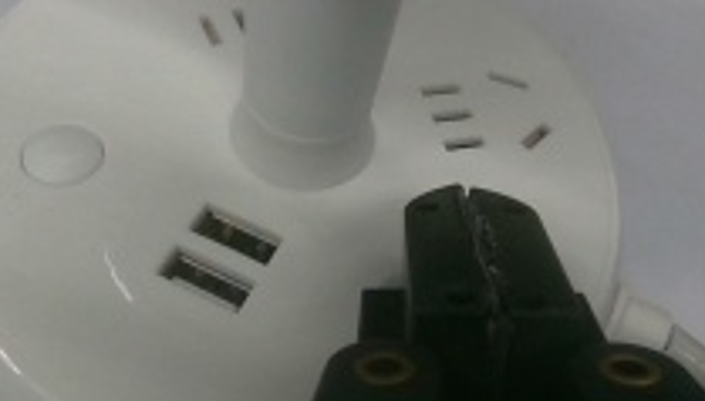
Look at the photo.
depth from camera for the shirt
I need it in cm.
not found
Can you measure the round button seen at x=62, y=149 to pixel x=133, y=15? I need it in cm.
3.2 centimetres
